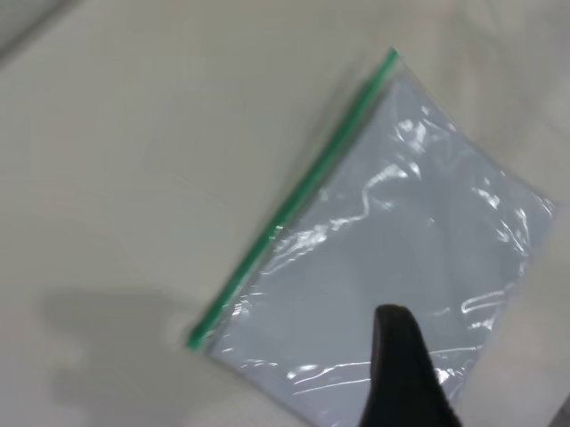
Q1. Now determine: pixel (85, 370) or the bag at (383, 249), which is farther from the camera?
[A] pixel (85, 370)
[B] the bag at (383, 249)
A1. B

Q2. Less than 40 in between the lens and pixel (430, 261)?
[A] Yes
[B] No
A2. A

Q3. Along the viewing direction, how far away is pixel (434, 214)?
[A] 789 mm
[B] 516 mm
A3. B

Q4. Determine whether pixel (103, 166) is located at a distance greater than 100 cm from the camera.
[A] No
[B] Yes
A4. A

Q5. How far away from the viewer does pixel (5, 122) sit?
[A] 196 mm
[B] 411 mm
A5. B

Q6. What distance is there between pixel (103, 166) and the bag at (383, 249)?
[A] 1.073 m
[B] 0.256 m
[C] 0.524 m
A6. B

